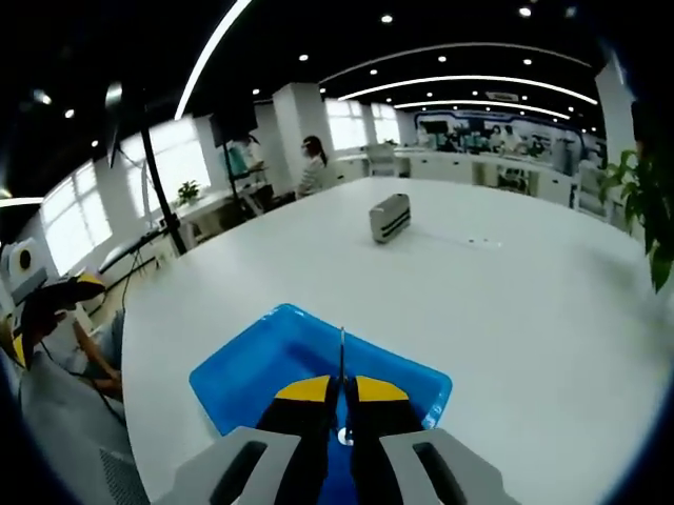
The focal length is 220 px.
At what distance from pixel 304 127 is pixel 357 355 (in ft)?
13.869

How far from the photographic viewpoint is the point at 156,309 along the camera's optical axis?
1.077 feet

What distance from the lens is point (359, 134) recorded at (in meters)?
5.136

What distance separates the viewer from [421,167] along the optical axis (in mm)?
2319

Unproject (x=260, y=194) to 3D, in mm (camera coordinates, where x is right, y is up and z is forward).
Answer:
(-890, 846, 2287)

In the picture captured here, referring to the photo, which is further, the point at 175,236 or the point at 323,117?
the point at 323,117

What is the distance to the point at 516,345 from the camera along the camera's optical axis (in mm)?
167

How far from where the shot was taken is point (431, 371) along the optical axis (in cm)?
12.3

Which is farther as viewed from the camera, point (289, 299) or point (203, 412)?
point (289, 299)

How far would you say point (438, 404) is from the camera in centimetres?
10.3

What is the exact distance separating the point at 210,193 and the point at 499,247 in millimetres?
4561

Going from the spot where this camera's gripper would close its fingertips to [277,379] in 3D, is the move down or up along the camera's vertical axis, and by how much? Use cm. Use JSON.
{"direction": "down", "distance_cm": 4.3}

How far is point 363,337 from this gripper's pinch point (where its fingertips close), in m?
0.103

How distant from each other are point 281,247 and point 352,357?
35.0 cm

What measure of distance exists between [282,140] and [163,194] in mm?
3928

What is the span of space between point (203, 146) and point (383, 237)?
461.8 centimetres

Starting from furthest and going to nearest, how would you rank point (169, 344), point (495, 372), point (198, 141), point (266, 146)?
point (266, 146) → point (198, 141) → point (169, 344) → point (495, 372)

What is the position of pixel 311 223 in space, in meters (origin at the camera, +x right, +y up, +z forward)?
(-0.076, 0.121, 0.574)

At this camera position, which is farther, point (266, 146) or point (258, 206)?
point (266, 146)

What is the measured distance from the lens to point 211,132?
10.690 feet

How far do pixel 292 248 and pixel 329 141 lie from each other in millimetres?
4229

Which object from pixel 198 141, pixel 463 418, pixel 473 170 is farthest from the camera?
pixel 198 141

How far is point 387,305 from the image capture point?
10.30 inches

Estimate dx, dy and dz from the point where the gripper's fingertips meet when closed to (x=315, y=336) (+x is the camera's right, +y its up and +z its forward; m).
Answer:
(-0.025, 0.004, 0.061)

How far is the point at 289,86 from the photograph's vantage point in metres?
2.933

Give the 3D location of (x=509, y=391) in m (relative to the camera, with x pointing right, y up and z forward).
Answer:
(0.148, -0.107, 0.130)

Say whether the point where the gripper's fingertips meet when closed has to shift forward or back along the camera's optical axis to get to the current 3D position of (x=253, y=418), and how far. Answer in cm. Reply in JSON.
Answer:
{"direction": "forward", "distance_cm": 2.3}
